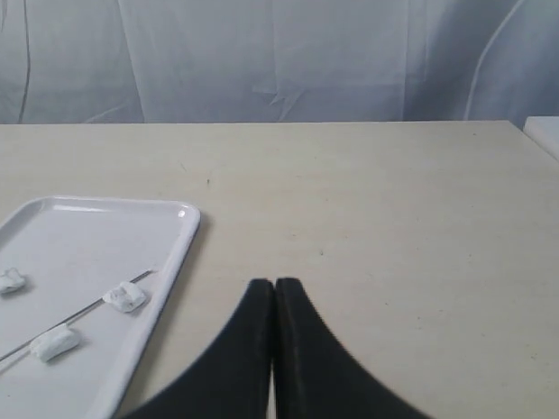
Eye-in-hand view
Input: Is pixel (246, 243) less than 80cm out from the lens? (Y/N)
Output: Y
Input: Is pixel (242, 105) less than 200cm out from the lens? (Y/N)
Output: Y
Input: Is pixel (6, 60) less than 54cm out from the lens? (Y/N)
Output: N
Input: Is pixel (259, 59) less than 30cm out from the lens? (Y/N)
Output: N
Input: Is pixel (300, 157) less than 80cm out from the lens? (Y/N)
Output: Y
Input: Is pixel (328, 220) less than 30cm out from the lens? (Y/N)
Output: N
